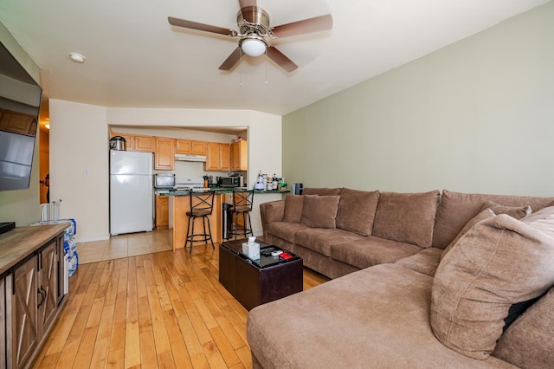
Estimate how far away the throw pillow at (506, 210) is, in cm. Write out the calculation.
Edges: (482, 207), (531, 213)
True size ≈ 33.4 cm
Size in pixels = sqrt((531 - 482)^2 + (213 - 207)^2) = 49 px
Focal length ≈ 230 px
Depth = focal length * true size / size in pixels = 230 * 33.4 / 49 = 156.8 cm
